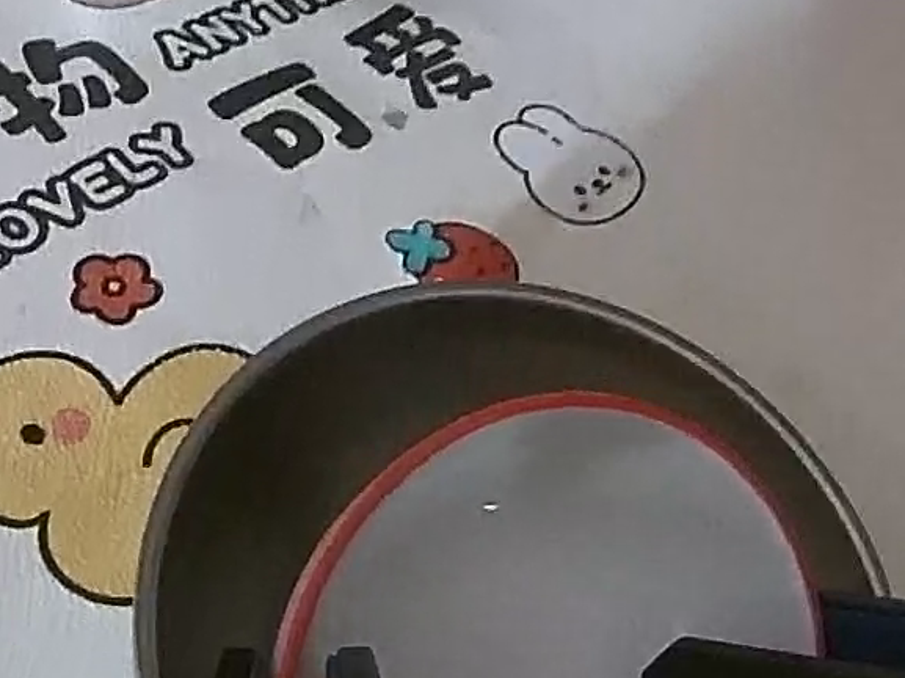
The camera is 20 cm above the table.
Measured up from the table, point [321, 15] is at 0 cm.
